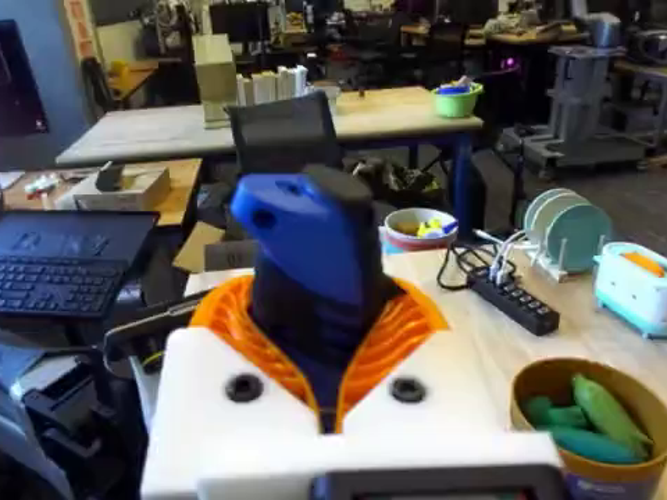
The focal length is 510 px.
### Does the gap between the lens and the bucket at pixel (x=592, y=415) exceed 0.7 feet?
Yes.

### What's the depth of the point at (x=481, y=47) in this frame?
The point at (x=481, y=47) sits about 12.6 feet away.

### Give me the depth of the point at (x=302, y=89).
Close to 6.6 feet.

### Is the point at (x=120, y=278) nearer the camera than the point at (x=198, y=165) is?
Yes.

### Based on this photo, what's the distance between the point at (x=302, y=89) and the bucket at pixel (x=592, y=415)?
approx 5.8 feet

